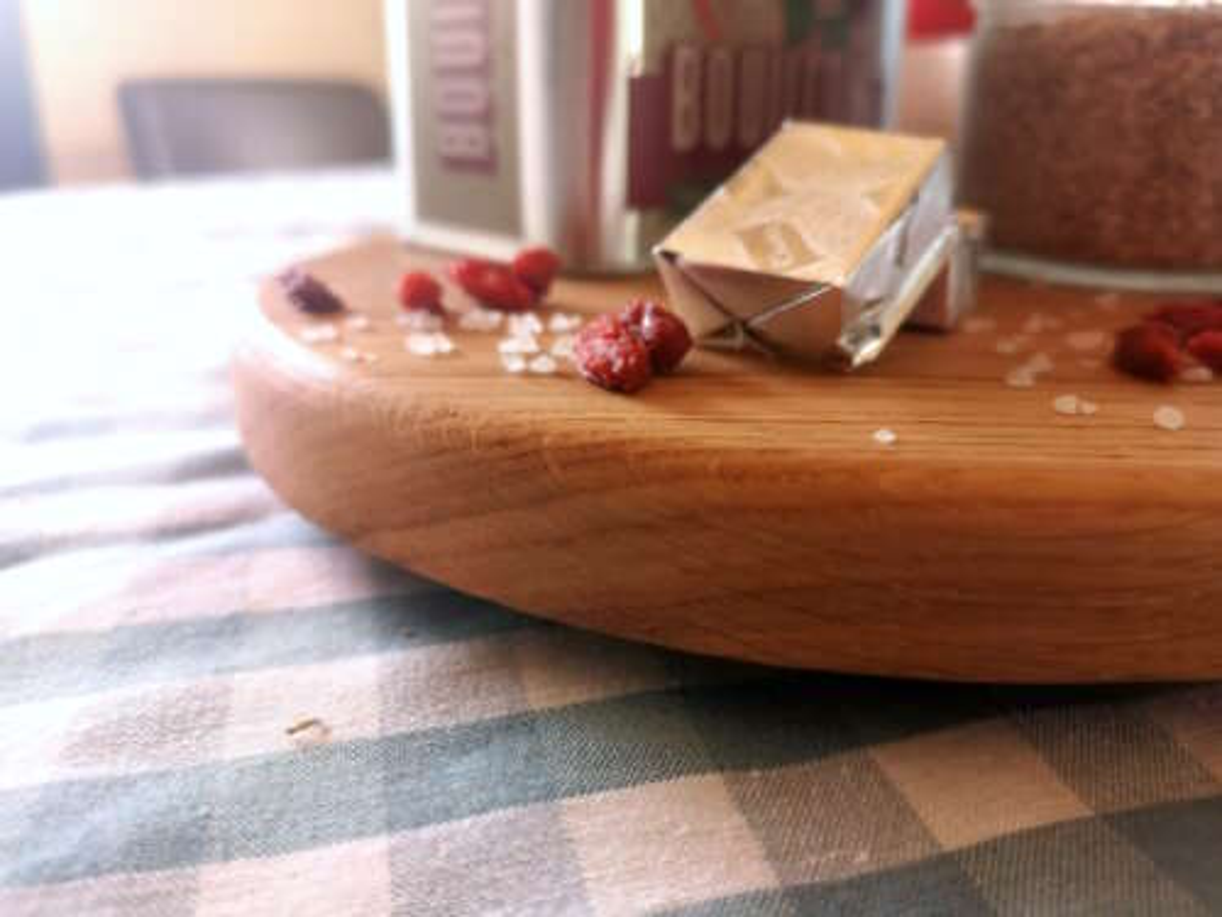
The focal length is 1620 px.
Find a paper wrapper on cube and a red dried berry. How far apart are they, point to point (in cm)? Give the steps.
Paper wrapper on cube: pixel (817, 245), depth ≈ 17.0 cm
Red dried berry: pixel (492, 284), depth ≈ 19.5 cm
Offset in the image plane ≈ 3.6 cm
Depth offset = 19.5 − 17.0 = 2.5 cm
Total distance = √(offset in the image plane² + depth offset²) = √(3.6² + 2.5²) = 4.4 cm
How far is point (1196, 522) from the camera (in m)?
0.147
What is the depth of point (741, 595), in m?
0.152
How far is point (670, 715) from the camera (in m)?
0.159
